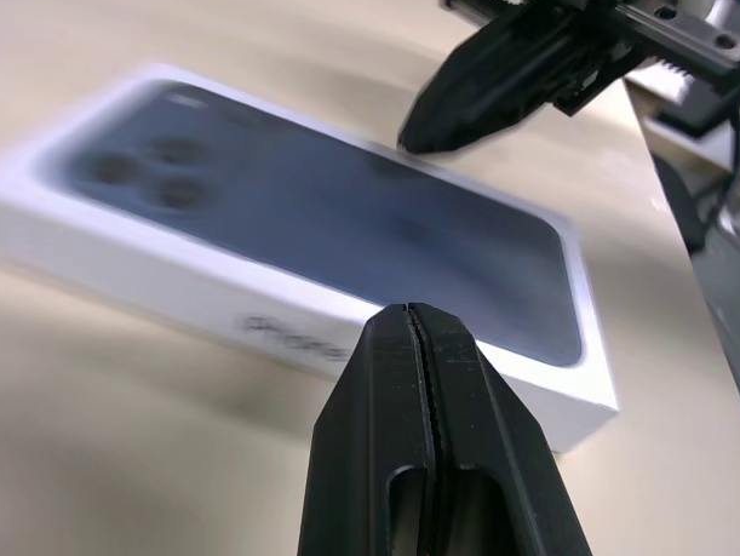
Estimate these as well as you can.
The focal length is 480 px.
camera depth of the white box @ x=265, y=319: 119 mm
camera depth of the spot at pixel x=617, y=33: 154 mm
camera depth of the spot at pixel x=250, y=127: 160 mm
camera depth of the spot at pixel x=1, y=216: 113 mm
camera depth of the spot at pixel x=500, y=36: 166 mm
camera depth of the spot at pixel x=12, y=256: 123 mm
